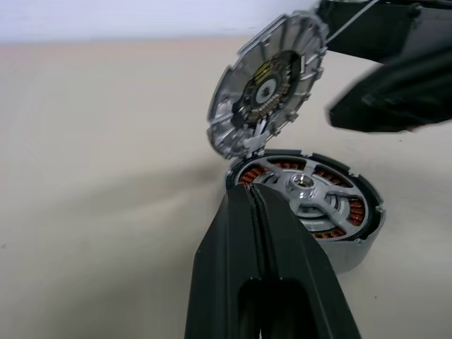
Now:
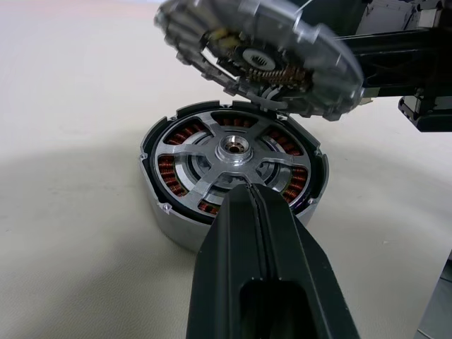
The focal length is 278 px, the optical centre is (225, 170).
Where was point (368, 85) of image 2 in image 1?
moved
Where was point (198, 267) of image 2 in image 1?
on the gripper
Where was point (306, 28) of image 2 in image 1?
moved
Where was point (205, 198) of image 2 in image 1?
hidden
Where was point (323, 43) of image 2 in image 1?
moved
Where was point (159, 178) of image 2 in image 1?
hidden
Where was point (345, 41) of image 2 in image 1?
moved
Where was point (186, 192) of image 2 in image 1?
hidden
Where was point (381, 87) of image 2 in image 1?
moved
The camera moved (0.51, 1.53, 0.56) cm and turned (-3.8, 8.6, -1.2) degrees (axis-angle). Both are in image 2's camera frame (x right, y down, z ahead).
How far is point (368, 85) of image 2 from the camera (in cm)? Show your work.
Same point in image 1: it moved, so can't triangulate
Estimated depth ≈ 10.4 cm
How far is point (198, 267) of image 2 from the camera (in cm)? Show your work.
Same point in image 1: it moves with the camera, so can't triangulate
Estimated depth ≈ 6.3 cm
